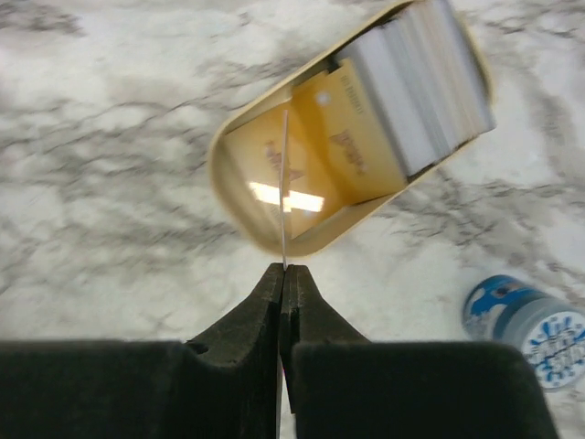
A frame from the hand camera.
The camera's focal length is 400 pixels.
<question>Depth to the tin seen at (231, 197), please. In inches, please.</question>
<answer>I'd estimate 11.0 inches.</answer>
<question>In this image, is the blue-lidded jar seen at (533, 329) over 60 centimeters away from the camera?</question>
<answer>nope</answer>
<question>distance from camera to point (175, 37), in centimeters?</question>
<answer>Its depth is about 26.2 centimeters.</answer>
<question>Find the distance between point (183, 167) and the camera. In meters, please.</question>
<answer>Its depth is about 0.278 meters.</answer>
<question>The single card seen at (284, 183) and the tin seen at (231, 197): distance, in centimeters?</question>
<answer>~3.9 centimeters</answer>
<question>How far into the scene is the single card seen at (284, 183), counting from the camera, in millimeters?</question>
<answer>Maybe 285 millimeters.</answer>
